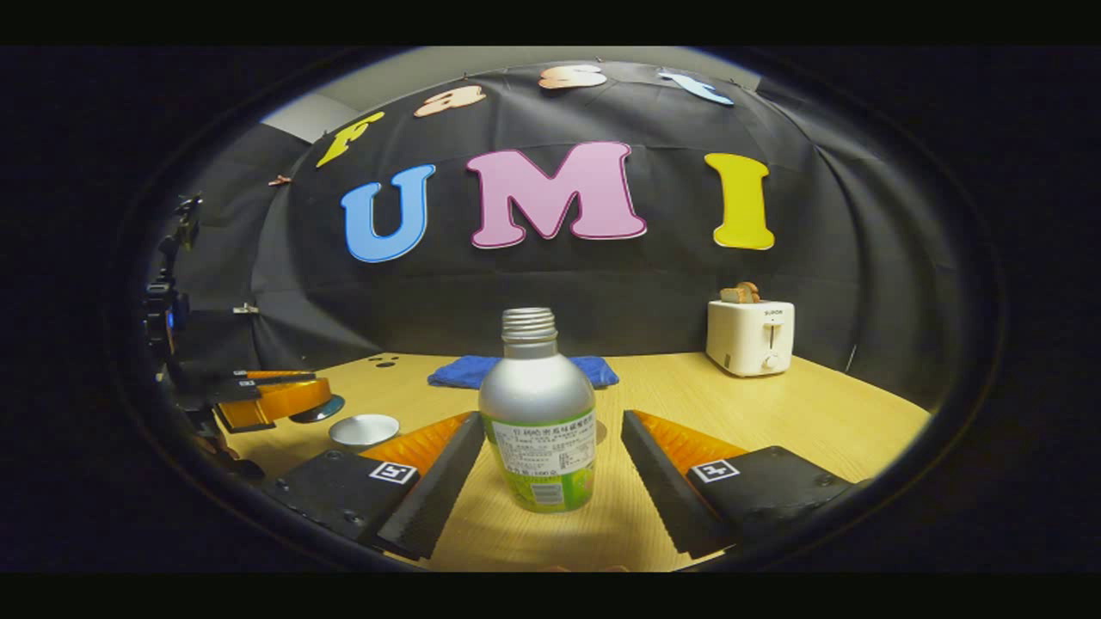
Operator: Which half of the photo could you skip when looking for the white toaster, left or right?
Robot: Left
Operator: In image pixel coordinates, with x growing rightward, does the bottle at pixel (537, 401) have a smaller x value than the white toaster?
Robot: Yes
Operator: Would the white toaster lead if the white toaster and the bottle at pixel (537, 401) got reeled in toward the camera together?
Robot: No
